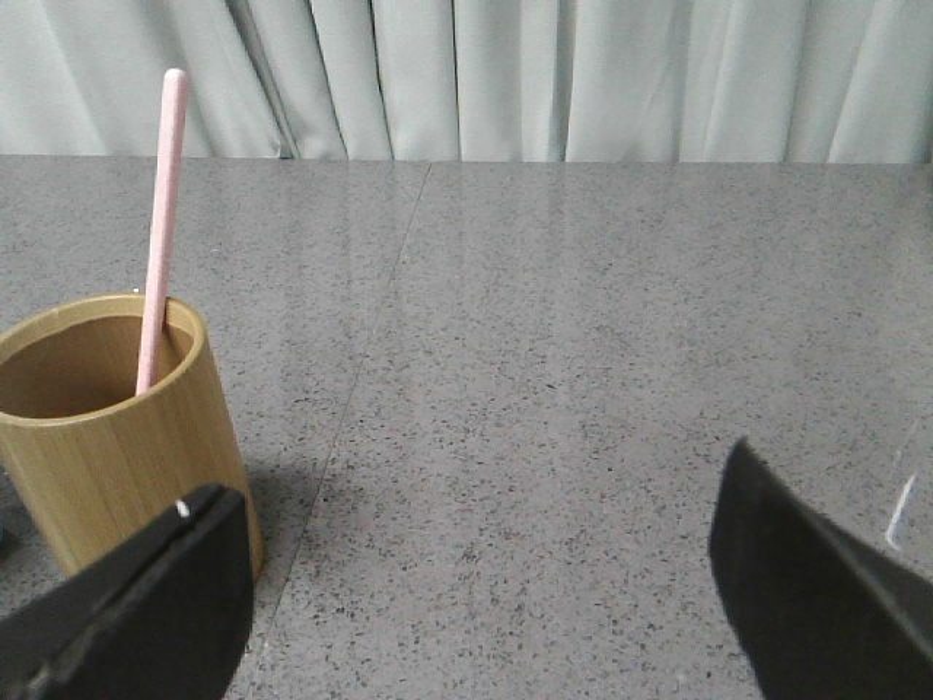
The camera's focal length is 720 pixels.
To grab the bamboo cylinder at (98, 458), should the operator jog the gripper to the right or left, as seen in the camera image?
left

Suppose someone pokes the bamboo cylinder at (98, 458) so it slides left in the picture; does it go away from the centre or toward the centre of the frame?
away from the centre

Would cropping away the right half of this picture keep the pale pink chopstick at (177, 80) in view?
yes

